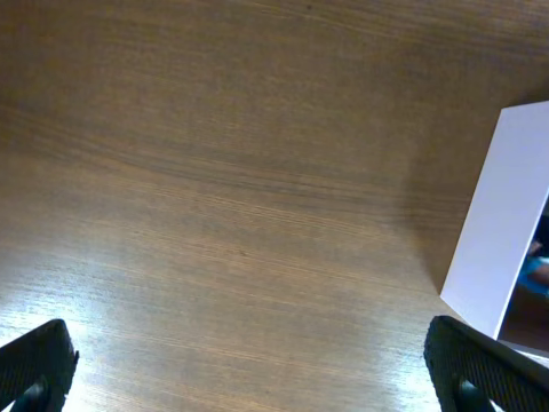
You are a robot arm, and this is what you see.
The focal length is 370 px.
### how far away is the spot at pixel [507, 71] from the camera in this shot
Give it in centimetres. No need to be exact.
35

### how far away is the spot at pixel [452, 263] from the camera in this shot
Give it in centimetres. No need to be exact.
37

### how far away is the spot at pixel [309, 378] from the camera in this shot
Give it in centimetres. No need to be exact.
40

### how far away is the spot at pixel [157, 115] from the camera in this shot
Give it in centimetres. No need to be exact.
36

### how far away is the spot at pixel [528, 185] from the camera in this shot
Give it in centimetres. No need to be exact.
29

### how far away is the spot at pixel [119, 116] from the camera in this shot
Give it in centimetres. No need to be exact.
36

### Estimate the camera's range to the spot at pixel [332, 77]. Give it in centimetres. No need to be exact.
35

